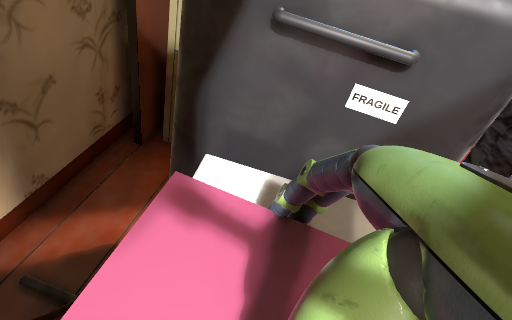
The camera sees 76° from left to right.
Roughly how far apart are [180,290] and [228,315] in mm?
26

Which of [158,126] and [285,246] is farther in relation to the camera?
[158,126]

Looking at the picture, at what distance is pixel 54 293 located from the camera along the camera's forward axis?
2.261 feet

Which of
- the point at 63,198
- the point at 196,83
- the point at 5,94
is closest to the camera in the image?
the point at 196,83

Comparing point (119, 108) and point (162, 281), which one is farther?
point (119, 108)

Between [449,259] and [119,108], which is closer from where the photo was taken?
[449,259]

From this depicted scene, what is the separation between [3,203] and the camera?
73.8cm

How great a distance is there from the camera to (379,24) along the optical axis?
320 mm

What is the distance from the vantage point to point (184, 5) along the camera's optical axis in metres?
0.37

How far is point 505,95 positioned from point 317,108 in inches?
7.35

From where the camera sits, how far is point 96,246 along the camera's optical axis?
81.1 centimetres

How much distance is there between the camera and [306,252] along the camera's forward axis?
0.649ft

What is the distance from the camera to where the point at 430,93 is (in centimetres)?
34.4

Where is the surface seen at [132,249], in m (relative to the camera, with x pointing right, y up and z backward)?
(-0.062, -0.045, -0.166)

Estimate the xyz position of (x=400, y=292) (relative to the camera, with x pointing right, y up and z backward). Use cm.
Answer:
(3.1, -2.9, -7.2)

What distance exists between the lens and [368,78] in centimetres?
35.2

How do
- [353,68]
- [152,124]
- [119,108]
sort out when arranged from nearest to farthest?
[353,68], [119,108], [152,124]

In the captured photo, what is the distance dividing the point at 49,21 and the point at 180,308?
0.76 m

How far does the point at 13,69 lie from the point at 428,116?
733 millimetres

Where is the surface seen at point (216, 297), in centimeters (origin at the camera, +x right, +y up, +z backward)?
(-1.9, -6.7, -16.0)

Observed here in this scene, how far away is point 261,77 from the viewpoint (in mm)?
385

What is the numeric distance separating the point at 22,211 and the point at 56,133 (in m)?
0.20

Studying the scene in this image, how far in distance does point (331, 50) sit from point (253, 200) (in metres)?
0.18
